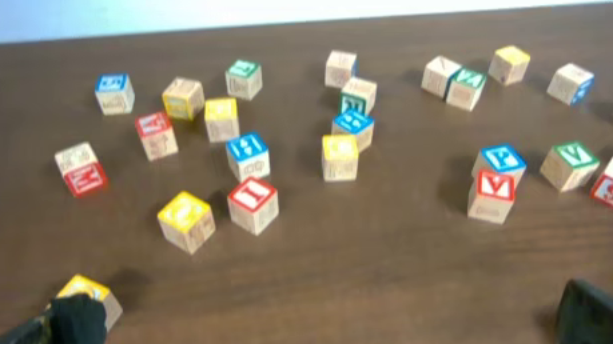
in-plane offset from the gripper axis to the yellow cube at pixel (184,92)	Left by 13.4 cm; down by 5.8 cm
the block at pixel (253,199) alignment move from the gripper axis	Left by 5.0 cm; down by 10.7 cm
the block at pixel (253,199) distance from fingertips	25.8 cm
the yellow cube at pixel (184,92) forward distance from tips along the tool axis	35.8 cm
